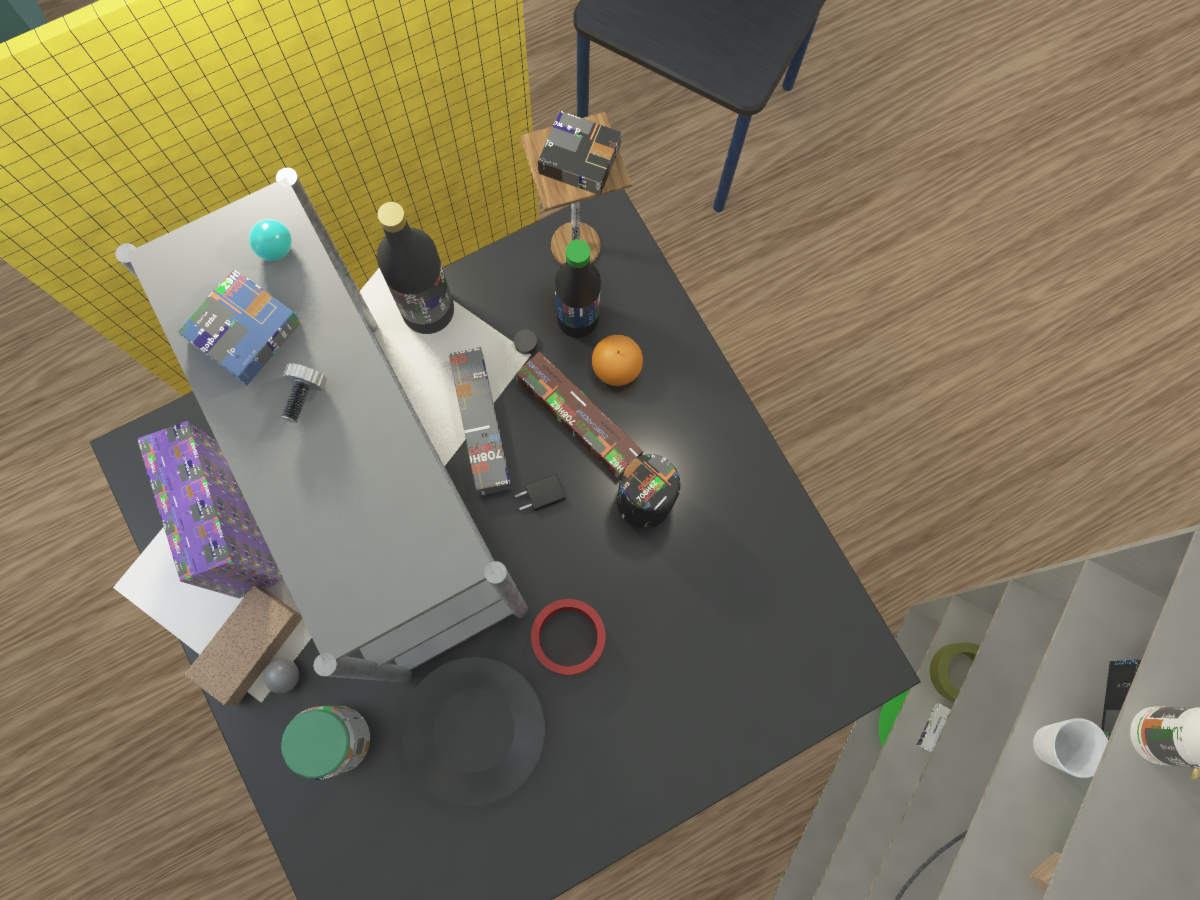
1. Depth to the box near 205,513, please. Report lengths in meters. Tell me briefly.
It's about 1.19m away.
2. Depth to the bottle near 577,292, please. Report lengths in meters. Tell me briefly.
It's about 1.33m away.
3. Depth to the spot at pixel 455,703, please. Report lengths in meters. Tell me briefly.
It's about 1.36m away.
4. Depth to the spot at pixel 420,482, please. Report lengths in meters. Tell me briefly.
It's about 0.98m away.
